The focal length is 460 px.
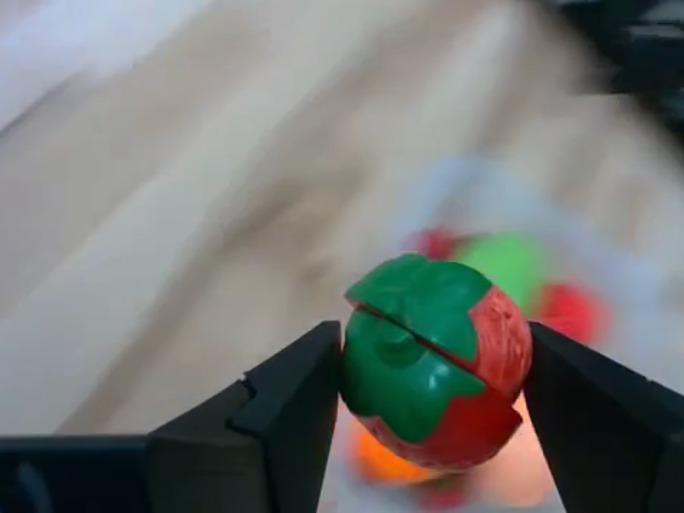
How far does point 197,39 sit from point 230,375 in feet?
0.557

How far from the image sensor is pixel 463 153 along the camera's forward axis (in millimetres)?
292

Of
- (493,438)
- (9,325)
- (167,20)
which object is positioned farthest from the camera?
(167,20)

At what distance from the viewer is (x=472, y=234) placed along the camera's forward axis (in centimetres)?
28.0

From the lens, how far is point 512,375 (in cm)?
8.4

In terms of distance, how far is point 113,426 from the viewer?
0.638 ft

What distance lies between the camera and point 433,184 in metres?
0.278

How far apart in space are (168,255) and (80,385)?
0.205 ft

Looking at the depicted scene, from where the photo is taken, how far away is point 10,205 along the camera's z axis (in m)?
0.199

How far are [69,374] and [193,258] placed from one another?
0.218 ft

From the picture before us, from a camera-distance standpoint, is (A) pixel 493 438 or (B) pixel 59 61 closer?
(A) pixel 493 438

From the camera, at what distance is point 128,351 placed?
0.663 ft

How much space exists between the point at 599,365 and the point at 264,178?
0.193 m

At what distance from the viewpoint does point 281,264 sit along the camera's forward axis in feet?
0.766

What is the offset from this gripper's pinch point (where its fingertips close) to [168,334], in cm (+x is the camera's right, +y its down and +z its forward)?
(-9.6, 1.4, 10.1)

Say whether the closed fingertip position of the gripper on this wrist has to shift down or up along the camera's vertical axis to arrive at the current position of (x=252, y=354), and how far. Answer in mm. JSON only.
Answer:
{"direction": "down", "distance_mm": 25}

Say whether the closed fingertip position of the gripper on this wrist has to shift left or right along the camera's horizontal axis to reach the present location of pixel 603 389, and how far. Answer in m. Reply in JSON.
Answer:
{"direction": "right", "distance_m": 0.020}

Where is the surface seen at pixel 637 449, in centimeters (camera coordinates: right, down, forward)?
(4.1, 2.7, 6.0)

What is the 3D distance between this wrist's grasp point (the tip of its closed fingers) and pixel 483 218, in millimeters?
196

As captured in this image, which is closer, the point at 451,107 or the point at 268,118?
the point at 268,118

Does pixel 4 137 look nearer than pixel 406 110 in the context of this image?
Yes

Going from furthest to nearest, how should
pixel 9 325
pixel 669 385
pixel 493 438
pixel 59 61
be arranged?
pixel 669 385 > pixel 59 61 > pixel 9 325 > pixel 493 438

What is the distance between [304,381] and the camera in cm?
7.6

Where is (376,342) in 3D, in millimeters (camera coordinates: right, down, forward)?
(7, 17, 89)

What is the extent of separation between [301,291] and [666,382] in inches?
10.99

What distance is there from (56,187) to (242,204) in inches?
3.03

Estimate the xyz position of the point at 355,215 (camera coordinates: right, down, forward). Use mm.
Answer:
(8, -22, 254)
